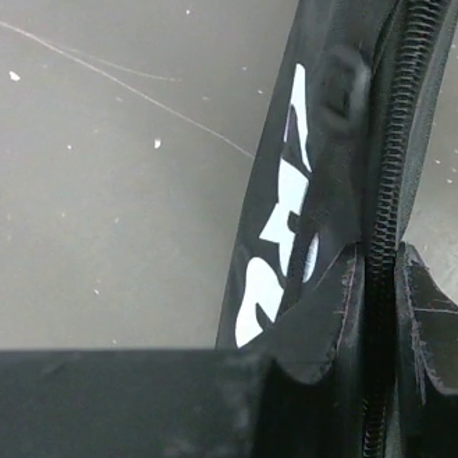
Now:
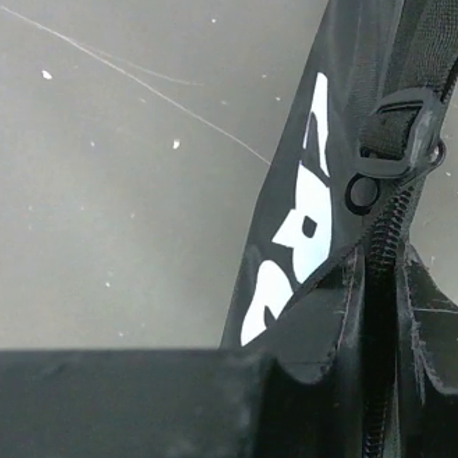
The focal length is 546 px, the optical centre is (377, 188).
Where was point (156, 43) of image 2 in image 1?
[129, 38]
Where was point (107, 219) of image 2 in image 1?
[91, 224]
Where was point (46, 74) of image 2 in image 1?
[14, 75]
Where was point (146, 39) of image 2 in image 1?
[118, 34]
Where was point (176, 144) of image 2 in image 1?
[157, 143]
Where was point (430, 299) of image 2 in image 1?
on the gripper
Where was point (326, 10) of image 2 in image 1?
out of view
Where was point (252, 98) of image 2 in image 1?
[233, 92]
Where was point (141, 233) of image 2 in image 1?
[127, 237]
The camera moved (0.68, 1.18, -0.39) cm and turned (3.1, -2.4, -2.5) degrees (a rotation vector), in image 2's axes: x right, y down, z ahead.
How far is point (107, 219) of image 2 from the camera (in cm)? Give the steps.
Match in image 1: (91, 224)
Lens distortion: small
Corrected for the turn = (91, 224) rotated by (-3.1, 2.4, 2.5) degrees = (116, 241)
Parallax in y = 241 - 219 = 22 px
Pixels from centre = 241 - 188 = 53 px
Depth = (focal length * move down - pixels from centre * move ahead) / parallax = (546 * 1.18 - 53 * (-0.39)) / 22 = (644.28 - (-20.67)) / 22 = 664.95 / 22 = 30.2 cm
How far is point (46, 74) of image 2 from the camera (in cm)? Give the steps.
Match in image 1: (14, 75)
Lens distortion: too large to triangulate
Depth by eye ~ 31.6 cm
